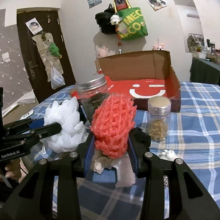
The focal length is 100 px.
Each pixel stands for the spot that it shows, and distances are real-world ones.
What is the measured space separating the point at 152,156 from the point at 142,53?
0.451m

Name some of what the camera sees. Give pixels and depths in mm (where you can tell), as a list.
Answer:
- red floor [121,88]: 435 mm
- red foam net [113,122]
- blue checked tablecloth [203,135]
- small jar [158,122]: 157 mm

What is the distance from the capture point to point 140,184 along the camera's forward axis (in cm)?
12.0

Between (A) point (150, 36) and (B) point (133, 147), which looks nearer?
(B) point (133, 147)

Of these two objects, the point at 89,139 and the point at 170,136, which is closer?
the point at 89,139

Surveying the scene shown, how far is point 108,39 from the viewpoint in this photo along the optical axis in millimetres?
1144

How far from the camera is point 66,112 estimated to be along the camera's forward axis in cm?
16.0

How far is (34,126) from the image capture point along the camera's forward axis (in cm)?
15.9

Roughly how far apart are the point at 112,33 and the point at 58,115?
4.077ft

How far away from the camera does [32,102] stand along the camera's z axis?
1021 millimetres

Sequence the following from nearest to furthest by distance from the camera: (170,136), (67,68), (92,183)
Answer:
(92,183)
(170,136)
(67,68)

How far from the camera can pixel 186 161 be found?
0.122 meters

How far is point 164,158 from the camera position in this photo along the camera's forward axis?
133 mm

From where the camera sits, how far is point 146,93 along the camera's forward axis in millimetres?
346

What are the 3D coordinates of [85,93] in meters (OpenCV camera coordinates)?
(-0.040, -0.027, 0.165)

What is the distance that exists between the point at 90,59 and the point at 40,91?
863 mm

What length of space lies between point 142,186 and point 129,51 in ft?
4.407

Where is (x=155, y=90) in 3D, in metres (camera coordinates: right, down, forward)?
(0.168, -0.073, 0.357)
